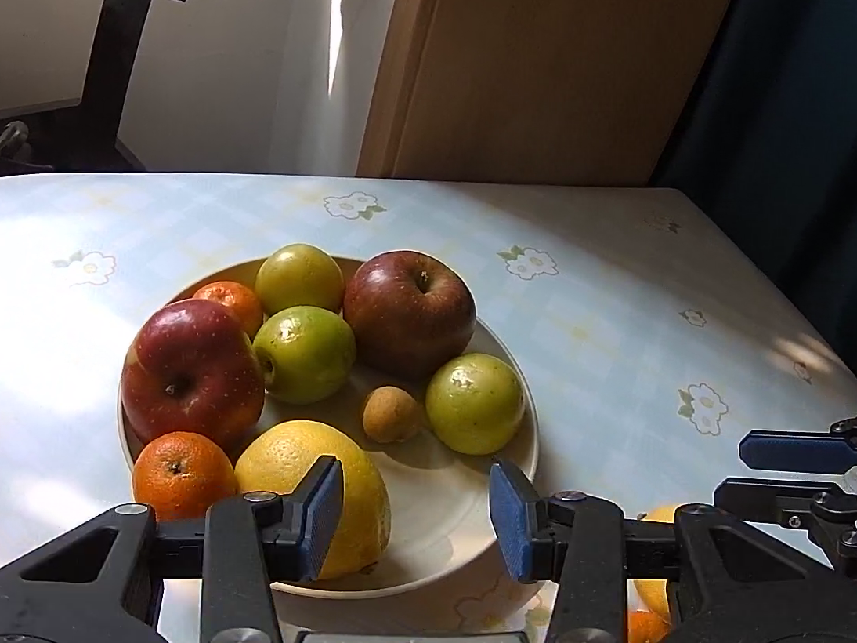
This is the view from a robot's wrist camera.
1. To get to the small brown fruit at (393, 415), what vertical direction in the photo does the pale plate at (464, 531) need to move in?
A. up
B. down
A.
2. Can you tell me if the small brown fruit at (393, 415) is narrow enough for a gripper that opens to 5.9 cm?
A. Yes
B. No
A.
